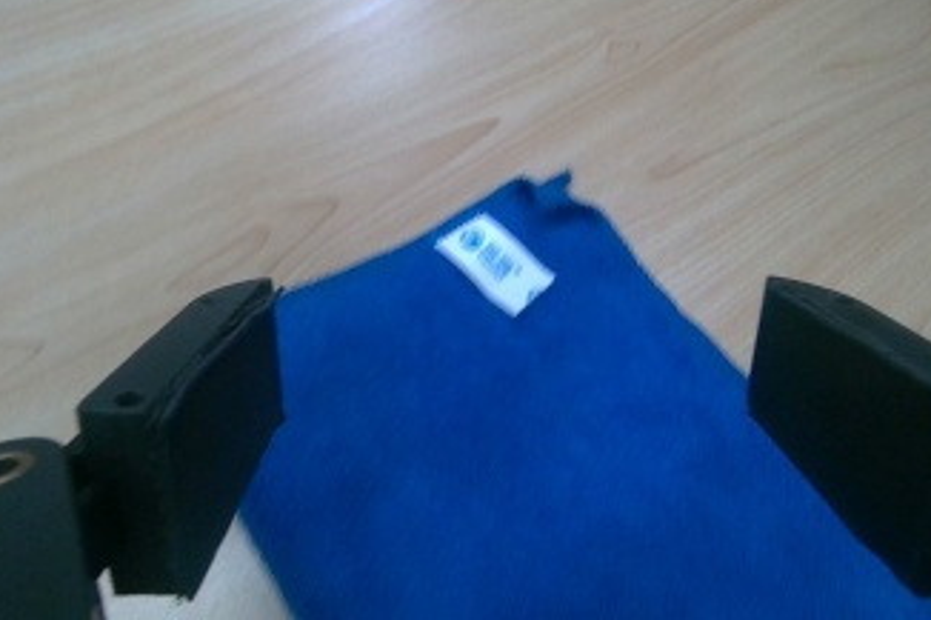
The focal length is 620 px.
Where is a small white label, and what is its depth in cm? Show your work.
Position in the image: (495, 261)
Edge pixels: (458, 228), (533, 298)
Size in pixels = sqrt((533 - 458)^2 + (298 - 228)^2) = 103 px
Physical size ≈ 3.4 cm
Depth = focal length * physical size / size in pixels = 620 * 3.4 / 103 = 20.5 cm
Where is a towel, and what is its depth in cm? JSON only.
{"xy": [515, 435], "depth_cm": 18.0}
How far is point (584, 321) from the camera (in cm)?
19.9
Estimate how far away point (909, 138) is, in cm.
26.5
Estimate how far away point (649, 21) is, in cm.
28.3
